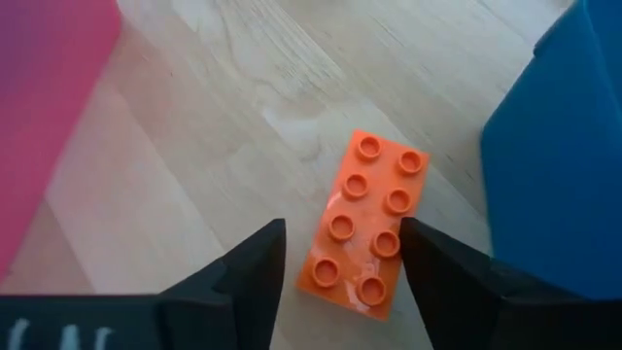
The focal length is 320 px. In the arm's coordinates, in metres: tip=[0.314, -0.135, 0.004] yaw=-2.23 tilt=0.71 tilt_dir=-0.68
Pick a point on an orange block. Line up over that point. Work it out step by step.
Orange block: pixel (367, 226)
Going straight down, the gripper lands at: (343, 230)
Offset right in the image: about 0.008 m
Offset up in the image: about 0.001 m
Image right, in the arm's axes = (cos(yaw), sin(yaw)) = (cos(-2.23), sin(-2.23)) = (-0.612, -0.790)
Image up, in the arm's axes = (-sin(yaw), cos(yaw)) = (0.790, -0.612)
Move = offset right * image right + offset up * image up = 0.008 * (-0.612, -0.790) + 0.001 * (0.790, -0.612) = (-0.004, -0.007) m
Goal = tip + move = (0.314, -0.135) + (-0.004, -0.007) = (0.310, -0.142) m
Length of the move = sqrt((-0.004)^2 + (-0.007)^2) = 0.008 m
Lined up before moving (within 0.02 m)? 0.008 < 0.02, so yes
